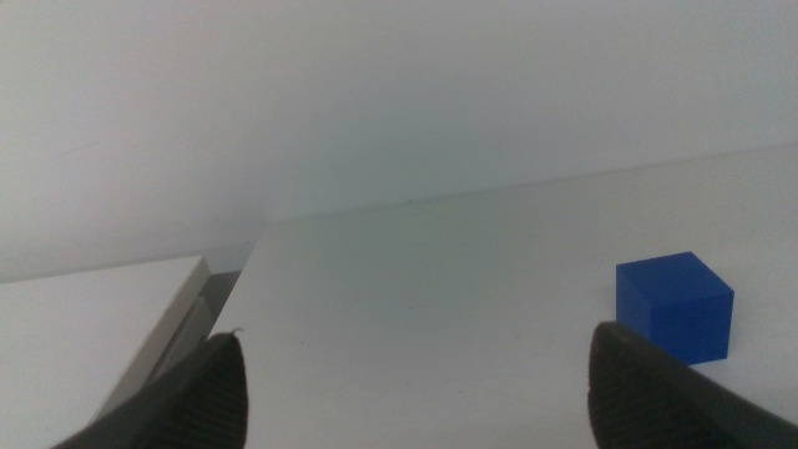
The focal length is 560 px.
The distance from the fingertips to the blue cube @ (675, 298) is 27 centimeters.
